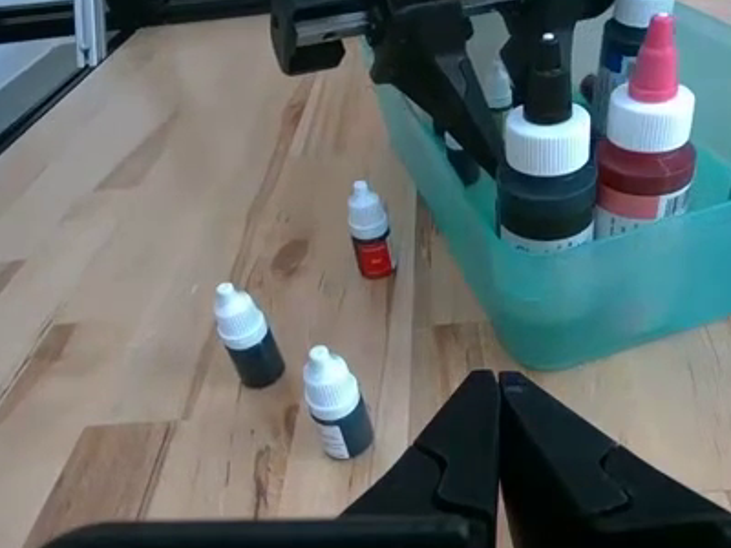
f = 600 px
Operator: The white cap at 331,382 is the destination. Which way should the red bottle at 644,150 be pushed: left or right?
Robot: Left.
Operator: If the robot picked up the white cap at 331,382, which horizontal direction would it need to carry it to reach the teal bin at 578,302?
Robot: Right.
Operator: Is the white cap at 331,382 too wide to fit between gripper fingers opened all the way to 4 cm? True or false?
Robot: False.
